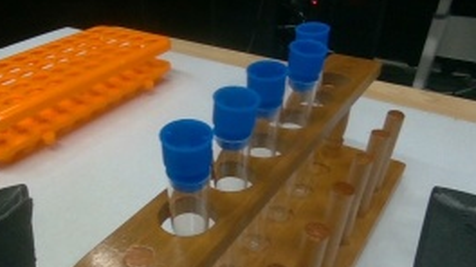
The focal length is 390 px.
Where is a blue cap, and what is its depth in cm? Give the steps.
Location: (184, 134)
Edge pixels: (185, 119), (185, 190)
Size in the image = 190 - 119 = 71 px
Actual size: about 2.3 cm
Depth = focal length * actual size / size in the image = 390 * 2.3 / 71 = 12.6 cm
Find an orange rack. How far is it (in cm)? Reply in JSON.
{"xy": [2, 109], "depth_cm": 32.1}
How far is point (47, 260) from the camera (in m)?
0.248
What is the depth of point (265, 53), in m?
1.640
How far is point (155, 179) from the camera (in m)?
0.311
